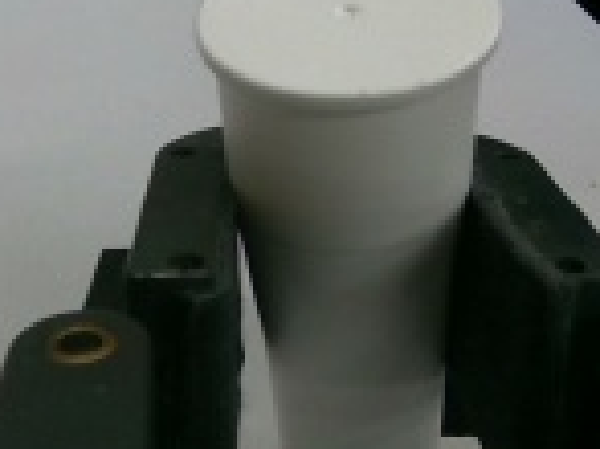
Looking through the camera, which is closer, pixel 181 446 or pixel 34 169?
pixel 181 446

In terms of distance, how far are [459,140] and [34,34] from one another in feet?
0.657

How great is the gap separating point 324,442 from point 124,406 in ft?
0.161

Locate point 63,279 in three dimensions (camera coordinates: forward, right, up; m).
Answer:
(0.203, -0.054, -0.012)

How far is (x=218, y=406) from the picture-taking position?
81 millimetres

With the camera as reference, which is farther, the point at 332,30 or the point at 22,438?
the point at 332,30

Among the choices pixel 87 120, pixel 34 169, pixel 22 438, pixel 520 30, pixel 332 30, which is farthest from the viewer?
pixel 520 30

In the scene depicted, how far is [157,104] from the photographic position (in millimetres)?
262

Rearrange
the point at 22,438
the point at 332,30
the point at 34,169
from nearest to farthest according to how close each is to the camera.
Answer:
the point at 22,438 < the point at 332,30 < the point at 34,169

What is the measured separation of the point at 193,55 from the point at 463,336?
21.2cm

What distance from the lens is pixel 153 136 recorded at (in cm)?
25.2

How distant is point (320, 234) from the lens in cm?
8.7

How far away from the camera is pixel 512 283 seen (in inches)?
3.24

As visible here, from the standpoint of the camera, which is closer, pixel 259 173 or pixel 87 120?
pixel 259 173

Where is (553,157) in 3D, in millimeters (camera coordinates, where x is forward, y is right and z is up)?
(376, 106, 29)

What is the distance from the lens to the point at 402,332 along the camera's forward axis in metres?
0.096

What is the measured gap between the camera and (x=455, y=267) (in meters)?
0.095

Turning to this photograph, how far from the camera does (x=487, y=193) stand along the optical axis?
89 millimetres

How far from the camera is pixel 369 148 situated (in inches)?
3.10

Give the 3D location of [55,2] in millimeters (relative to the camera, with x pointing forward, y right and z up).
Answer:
(268, -76, 69)

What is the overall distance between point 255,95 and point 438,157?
0.060ft

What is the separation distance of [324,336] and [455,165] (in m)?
0.024
